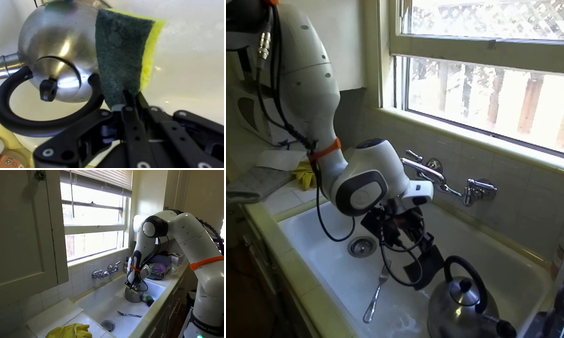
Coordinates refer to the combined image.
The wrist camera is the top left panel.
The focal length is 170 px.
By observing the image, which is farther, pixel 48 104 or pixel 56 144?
pixel 48 104

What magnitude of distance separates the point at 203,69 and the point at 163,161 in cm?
30.8

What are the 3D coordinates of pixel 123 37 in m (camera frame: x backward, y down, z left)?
(-0.144, -0.038, -0.010)

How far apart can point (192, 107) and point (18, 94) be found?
1.246 feet

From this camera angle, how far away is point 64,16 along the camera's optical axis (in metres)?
0.246

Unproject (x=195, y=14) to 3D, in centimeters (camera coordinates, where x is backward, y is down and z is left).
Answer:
(-28.8, -11.2, -13.4)

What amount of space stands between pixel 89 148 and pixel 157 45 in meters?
0.273

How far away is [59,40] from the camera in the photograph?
23.8 centimetres

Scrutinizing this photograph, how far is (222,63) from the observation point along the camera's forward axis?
0.329 metres

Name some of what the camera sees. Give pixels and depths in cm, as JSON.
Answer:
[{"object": "sponge", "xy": [121, 50], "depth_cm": 15.0}]

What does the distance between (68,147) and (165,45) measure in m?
0.292

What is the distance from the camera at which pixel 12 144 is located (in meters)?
0.366

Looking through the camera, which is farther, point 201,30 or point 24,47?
point 201,30

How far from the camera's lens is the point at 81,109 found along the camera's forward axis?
0.203 m

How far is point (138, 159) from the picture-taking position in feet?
0.239

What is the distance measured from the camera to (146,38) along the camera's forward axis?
0.138 m

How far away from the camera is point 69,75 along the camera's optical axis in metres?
0.238
